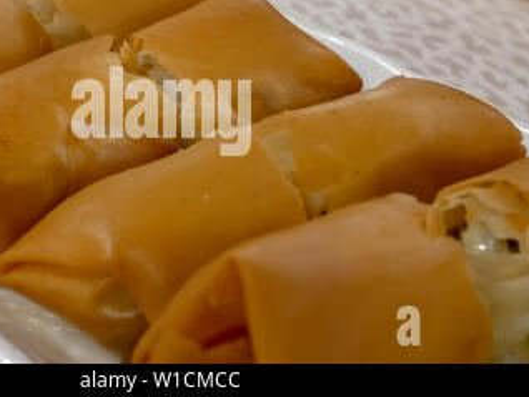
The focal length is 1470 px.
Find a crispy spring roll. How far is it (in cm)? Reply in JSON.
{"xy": [188, 248], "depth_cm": 27.4}
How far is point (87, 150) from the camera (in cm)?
30.2
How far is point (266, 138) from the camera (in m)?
0.292
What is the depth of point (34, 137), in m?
0.299
